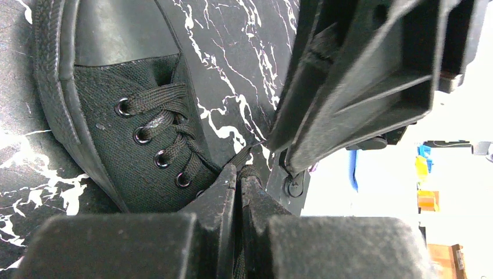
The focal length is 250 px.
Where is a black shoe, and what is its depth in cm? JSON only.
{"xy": [115, 86], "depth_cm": 11.4}
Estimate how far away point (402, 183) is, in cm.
162.4
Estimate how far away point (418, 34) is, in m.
0.111
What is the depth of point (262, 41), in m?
0.322
